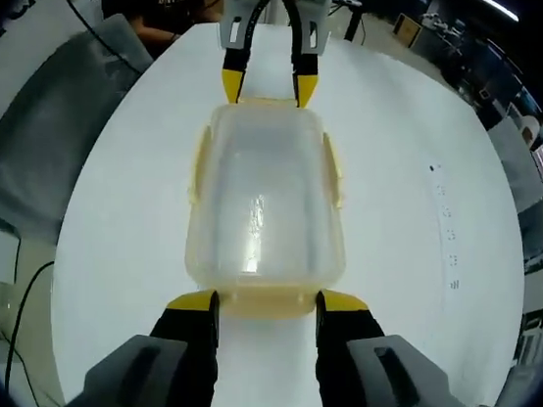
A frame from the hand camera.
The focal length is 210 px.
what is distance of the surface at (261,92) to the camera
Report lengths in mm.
It's about 304 mm away.
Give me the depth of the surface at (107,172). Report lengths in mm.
Maybe 220 mm.
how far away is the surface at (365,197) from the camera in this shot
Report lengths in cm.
It's 25.0 cm away.
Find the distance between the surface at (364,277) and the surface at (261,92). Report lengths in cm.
About 30.7 cm apart.
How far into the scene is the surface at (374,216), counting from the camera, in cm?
Maybe 24.0 cm.
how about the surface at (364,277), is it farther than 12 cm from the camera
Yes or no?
Yes.
